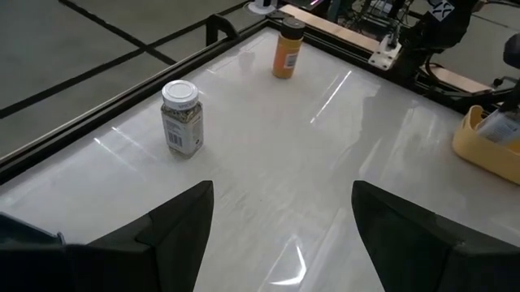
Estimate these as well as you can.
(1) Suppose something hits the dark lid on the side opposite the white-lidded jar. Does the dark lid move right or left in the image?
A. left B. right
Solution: A
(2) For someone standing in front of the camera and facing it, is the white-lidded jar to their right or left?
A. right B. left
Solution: A
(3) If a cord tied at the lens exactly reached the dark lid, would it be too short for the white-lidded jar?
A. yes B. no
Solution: B
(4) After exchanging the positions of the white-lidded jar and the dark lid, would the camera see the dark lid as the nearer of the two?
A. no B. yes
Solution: B
